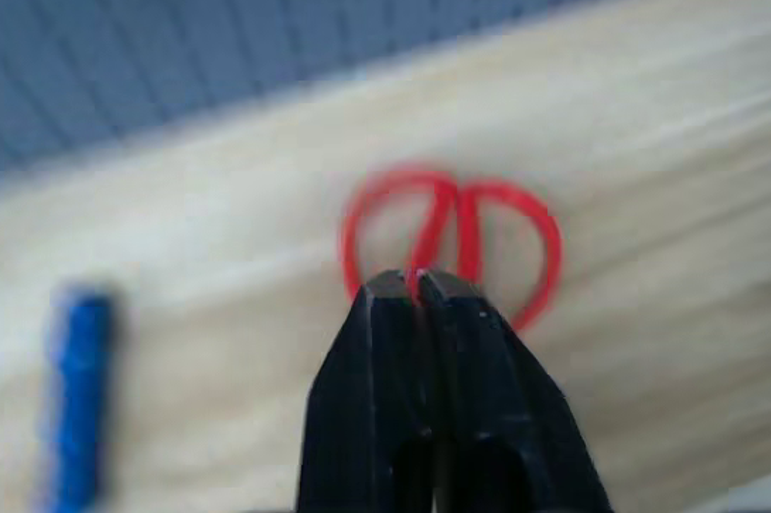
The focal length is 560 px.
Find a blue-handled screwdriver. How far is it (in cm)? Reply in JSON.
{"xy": [81, 362], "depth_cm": 21.1}
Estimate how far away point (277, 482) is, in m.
0.19
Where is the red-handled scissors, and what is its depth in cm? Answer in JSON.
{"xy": [402, 181], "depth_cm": 25.3}
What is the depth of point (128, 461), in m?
0.20
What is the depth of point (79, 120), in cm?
27.1
